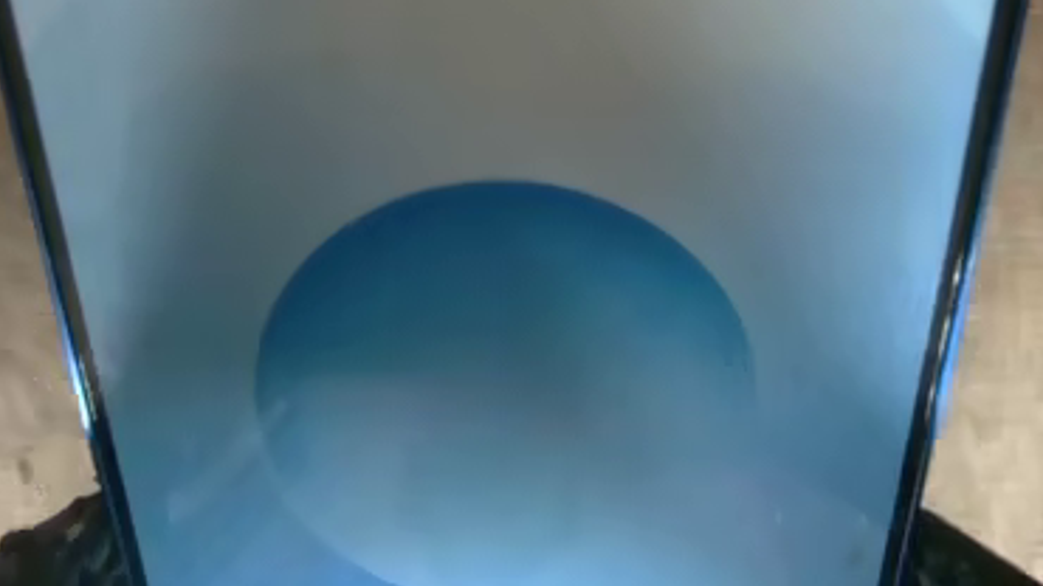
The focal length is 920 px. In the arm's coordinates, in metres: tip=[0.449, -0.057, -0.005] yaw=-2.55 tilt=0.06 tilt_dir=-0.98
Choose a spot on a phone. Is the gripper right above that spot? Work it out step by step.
Phone: pixel (508, 74)
Going straight down, the gripper lands at: (523, 550)
Offset right in the picture ≈ -0.002 m
Offset up in the picture ≈ 0.053 m
Picture right, in the arm's axes = (cos(yaw), sin(yaw)) = (cos(-2.55), sin(-2.55)) = (-0.830, -0.558)
Picture up, in the arm's axes = (-sin(yaw), cos(yaw)) = (0.558, -0.830)
Move = offset right × picture right + offset up × picture up = -0.002 × (-0.830, -0.558) + 0.053 × (0.558, -0.830) = (0.031, -0.043) m
New position = tip + move = (0.449, -0.057) + (0.031, -0.043) = (0.480, -0.100) m
Distance to move = √(0.031² + (-0.043)²) = 0.053 m
Lined up (within 0.02 m)? 0.053 ≥ 0.02, so no
